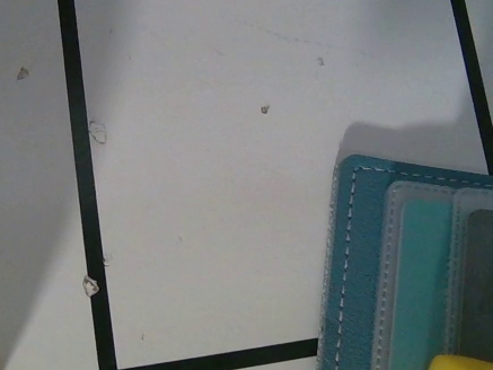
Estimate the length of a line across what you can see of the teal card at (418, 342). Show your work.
Physical span ≈ 1.1 cm
Endpoints: (392, 341), (443, 344)
Apparent span = sqrt((443 - 392)^2 + (344 - 341)^2) = 51 px
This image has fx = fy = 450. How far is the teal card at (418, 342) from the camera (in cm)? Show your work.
Distance = focal length * physical span / apparent span = 450 * 1.1 / 51 = 9.7 cm
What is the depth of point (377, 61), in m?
0.111
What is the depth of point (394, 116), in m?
0.110
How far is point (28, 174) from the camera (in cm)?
10.2
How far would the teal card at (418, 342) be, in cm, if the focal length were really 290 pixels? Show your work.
Distance = focal length * physical span / apparent span = 290 * 1.1 / 51 = 6.3 cm
